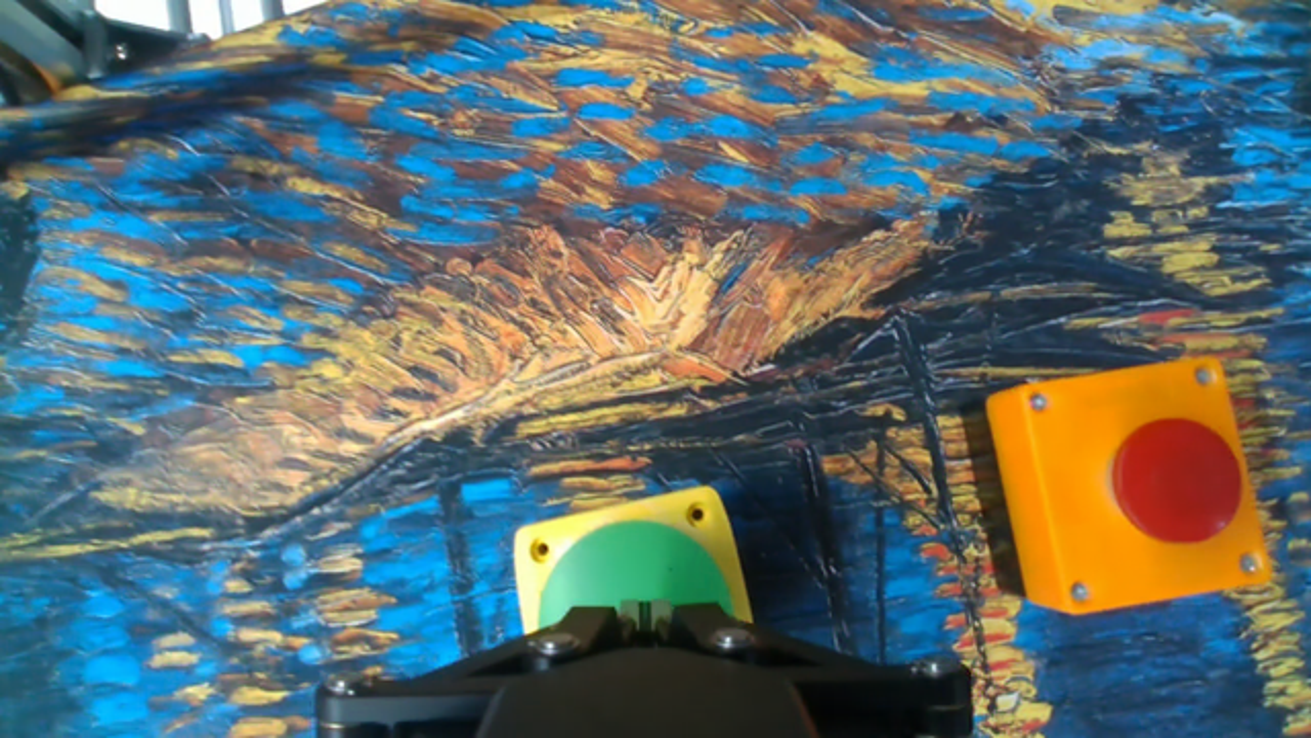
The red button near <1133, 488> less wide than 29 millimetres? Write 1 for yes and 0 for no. 0
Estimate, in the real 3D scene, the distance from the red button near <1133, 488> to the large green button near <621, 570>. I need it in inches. About 6.3 inches.
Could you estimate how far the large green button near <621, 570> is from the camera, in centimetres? That's 27.8 centimetres.
